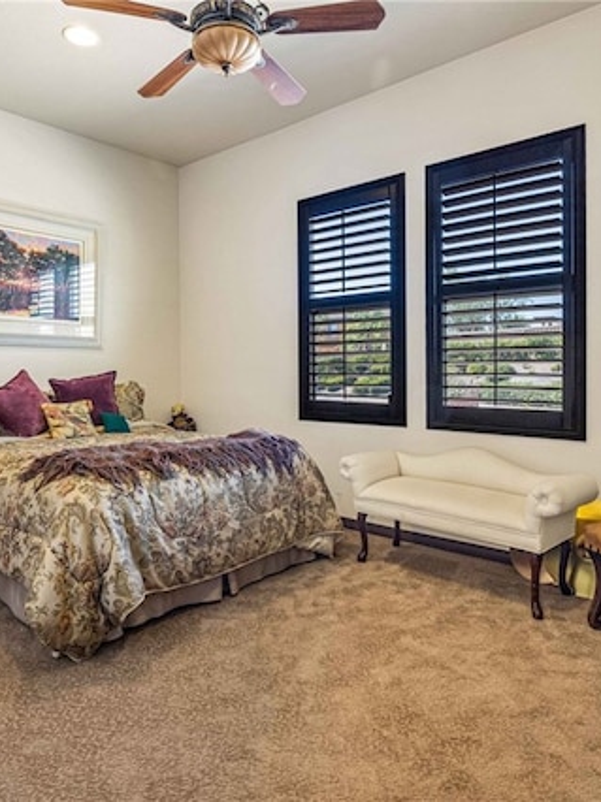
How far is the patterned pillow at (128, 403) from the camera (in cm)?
452.3
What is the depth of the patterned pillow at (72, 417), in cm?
374.0
